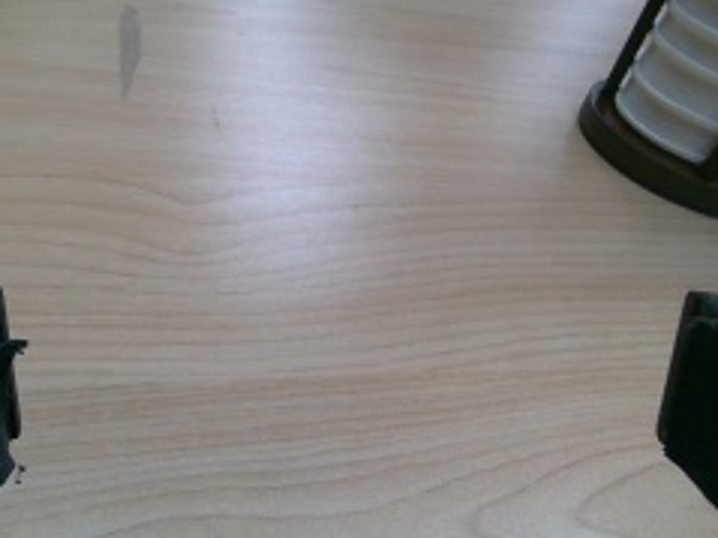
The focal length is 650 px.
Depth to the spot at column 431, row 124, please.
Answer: 29.3 cm
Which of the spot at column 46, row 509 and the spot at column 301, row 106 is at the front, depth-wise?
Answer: the spot at column 46, row 509
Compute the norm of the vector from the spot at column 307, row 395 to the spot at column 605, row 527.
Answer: 7.7 cm
